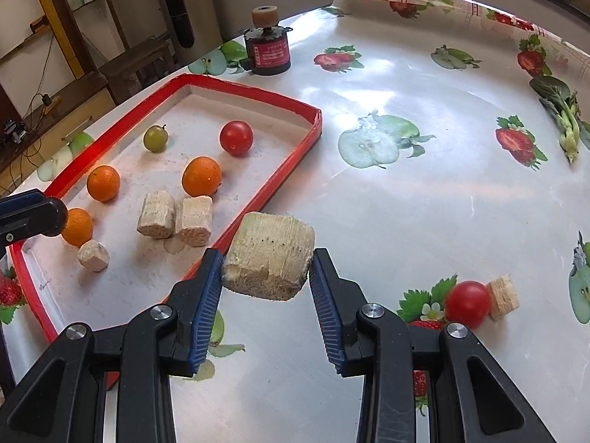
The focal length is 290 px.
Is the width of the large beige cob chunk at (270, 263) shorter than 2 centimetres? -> no
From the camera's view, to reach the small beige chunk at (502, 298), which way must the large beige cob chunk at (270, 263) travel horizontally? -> right
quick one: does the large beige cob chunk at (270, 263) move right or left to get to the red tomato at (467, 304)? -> right
